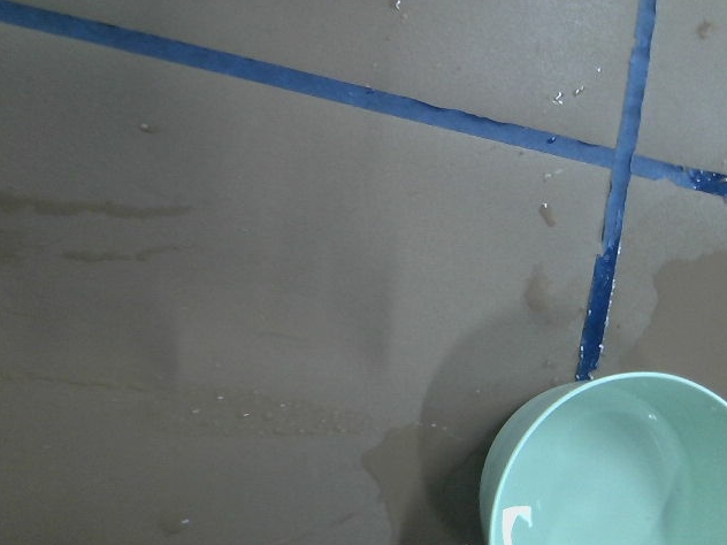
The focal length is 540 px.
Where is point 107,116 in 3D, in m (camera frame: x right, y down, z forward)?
(-0.110, -0.067, 0.229)

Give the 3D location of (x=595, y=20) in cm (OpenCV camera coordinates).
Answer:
(11.2, -12.2, 25.8)

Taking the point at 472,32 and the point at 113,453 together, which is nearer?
the point at 113,453

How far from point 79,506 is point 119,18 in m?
0.21

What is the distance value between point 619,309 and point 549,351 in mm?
40

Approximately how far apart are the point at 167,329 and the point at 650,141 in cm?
24.1

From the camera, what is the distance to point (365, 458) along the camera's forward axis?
0.23 metres

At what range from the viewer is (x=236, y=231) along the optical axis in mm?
233

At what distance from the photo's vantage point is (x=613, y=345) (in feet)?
0.82

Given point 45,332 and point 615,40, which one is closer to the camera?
point 45,332

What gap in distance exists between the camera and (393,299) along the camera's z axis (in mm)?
240

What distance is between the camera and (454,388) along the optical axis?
0.24m

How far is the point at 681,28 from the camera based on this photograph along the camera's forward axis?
0.26 m

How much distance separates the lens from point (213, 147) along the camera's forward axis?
0.768 feet

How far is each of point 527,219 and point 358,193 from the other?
80 mm

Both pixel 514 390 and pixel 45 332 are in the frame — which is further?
pixel 514 390

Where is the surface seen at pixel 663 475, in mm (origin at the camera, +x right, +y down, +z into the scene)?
(137, 93, 242)

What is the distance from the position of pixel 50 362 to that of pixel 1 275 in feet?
0.14

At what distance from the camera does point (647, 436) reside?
243 mm

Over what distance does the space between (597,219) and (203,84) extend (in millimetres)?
191

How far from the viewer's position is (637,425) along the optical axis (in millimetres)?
242
